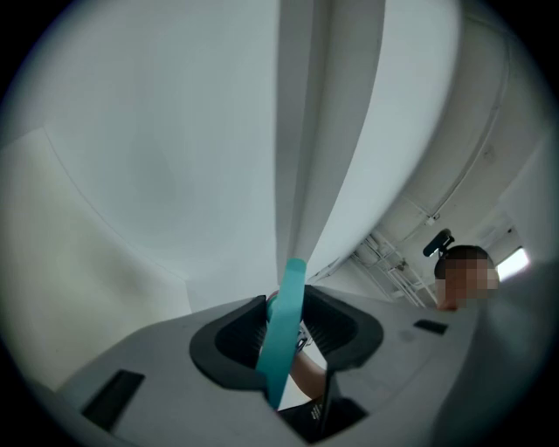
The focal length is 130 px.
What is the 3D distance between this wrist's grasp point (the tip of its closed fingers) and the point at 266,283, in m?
1.307

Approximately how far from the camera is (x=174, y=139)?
0.673ft

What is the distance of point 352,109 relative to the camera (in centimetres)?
23.3

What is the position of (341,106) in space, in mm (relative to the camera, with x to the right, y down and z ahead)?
(149, -290, 252)

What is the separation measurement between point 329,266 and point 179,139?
206.2 cm

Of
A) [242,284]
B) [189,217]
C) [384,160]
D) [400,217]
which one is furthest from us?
[400,217]

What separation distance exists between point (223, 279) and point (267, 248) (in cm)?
36.1

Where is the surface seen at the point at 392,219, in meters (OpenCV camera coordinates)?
(1.591, -0.037, 1.583)

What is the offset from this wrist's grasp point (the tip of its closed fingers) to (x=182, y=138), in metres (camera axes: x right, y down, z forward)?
(-0.222, -0.233, 0.103)

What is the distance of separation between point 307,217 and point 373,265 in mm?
2367

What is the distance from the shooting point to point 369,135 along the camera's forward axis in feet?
0.881

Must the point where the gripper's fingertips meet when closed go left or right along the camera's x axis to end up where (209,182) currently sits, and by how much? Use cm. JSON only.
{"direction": "left", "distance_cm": 20.4}

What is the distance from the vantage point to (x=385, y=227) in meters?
1.730

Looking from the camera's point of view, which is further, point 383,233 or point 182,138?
point 383,233

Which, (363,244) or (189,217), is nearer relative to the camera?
(189,217)

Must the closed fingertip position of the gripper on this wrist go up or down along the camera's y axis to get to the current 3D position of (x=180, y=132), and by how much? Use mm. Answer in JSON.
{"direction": "up", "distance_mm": 242}

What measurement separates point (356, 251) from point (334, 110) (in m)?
2.711

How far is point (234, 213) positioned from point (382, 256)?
8.040 ft

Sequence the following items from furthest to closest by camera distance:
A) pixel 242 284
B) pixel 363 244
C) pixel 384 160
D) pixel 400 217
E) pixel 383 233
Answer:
pixel 363 244 > pixel 383 233 > pixel 400 217 > pixel 242 284 > pixel 384 160

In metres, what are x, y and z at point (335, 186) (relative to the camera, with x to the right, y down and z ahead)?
(0.169, -0.114, 0.394)

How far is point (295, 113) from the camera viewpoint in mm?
293

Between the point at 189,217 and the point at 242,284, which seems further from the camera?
the point at 242,284

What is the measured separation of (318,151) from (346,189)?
0.155 m

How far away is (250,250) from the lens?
0.668 meters

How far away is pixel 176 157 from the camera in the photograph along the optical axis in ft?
0.767

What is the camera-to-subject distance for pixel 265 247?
72.6cm

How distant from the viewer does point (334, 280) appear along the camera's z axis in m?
2.286
